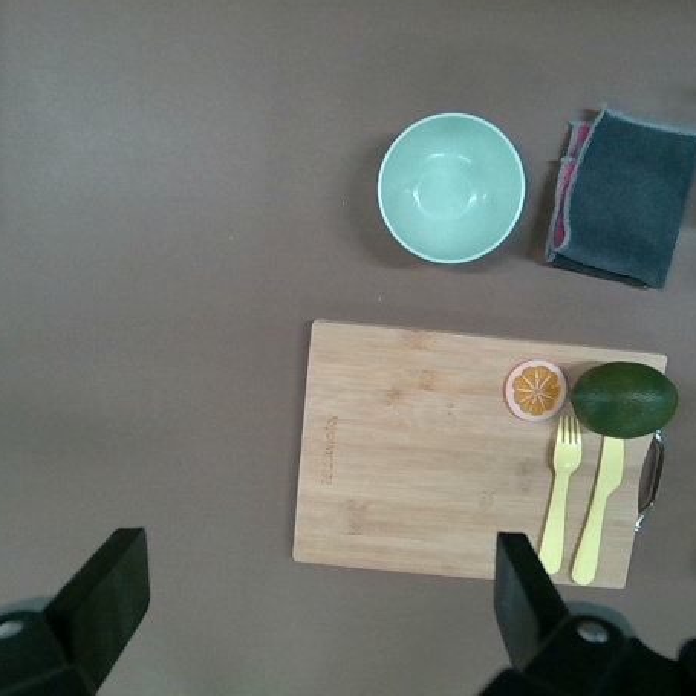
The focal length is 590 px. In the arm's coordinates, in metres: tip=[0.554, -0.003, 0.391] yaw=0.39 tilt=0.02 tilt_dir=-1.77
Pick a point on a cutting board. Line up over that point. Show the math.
Cutting board: at (456, 444)
Spot straight below the gripper: (354, 342)
Error right in the image ≈ 0.094 m
Error up in the image ≈ -0.098 m
Image right, in the arm's axes = (cos(yaw), sin(yaw)) = (cos(0.39), sin(0.39)) = (0.925, 0.380)
Image up, in the arm's axes = (-sin(yaw), cos(yaw)) = (-0.380, 0.925)
Move = error right × image right + error up × image up = 0.094 × (0.925, 0.380) + (-0.098) × (-0.380, 0.925) = (0.124, -0.055) m
Goal = tip + move = (0.554, -0.003) + (0.124, -0.055) = (0.678, -0.058) m
Length of the move = √(0.124² + (-0.055)²) = 0.136 m
Lined up to begin with (within 0.02 m)? 0.136 ≥ 0.02, so no
